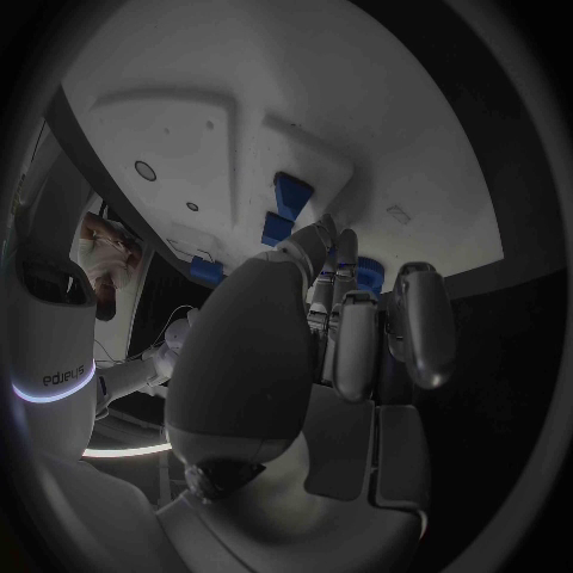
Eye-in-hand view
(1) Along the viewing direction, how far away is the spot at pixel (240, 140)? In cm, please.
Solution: Approximately 7.7cm.
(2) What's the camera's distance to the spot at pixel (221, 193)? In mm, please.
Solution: It's roughly 108mm from the lens.
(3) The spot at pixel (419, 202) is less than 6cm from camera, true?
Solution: no
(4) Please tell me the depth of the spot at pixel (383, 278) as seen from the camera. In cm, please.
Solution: It's roughly 15.8cm from the lens.
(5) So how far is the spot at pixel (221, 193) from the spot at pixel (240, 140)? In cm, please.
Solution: Roughly 4.1cm.
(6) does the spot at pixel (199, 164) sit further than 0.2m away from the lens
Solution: no
